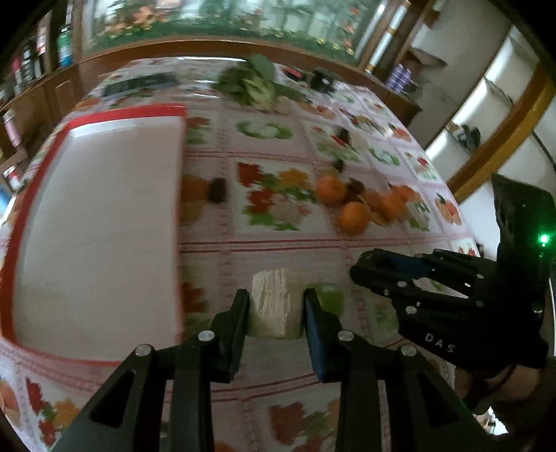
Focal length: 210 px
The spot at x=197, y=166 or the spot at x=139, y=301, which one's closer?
spot at x=139, y=301

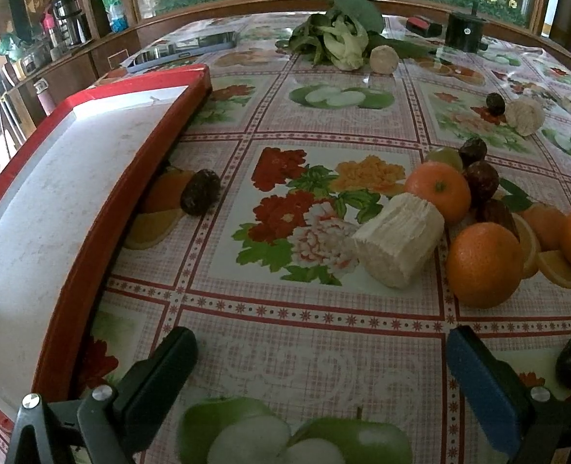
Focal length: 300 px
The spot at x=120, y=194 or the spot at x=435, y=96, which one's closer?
spot at x=120, y=194

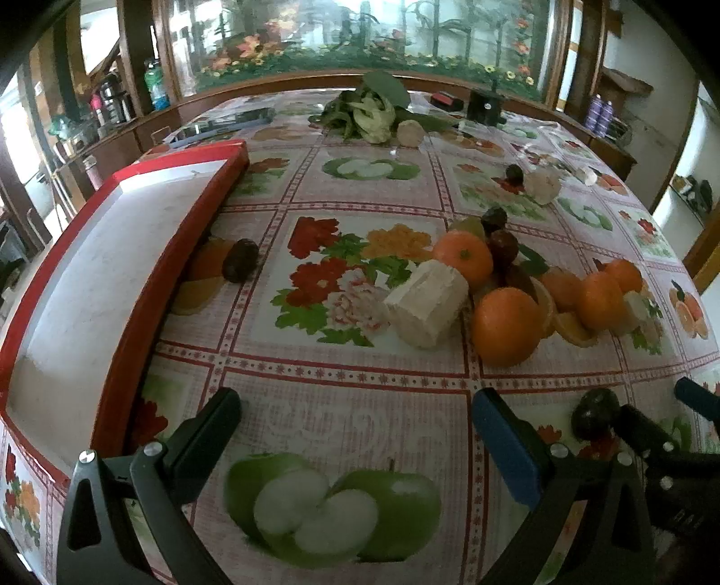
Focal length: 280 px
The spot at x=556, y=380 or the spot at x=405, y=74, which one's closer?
spot at x=556, y=380

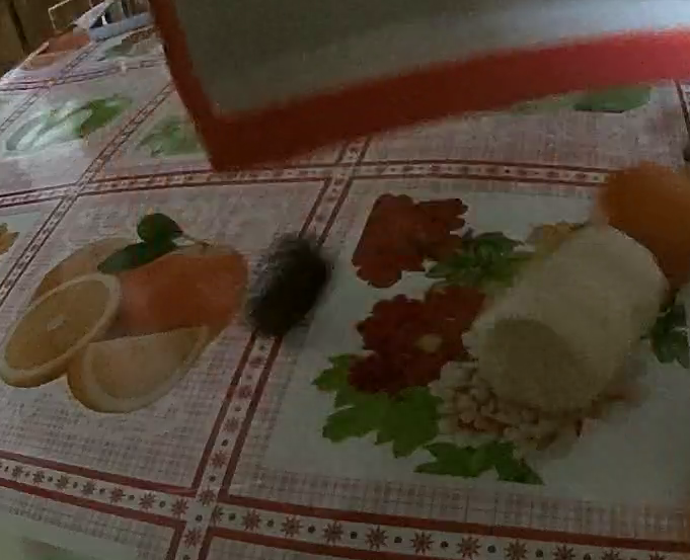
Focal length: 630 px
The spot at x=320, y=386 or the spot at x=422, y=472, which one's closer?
spot at x=422, y=472

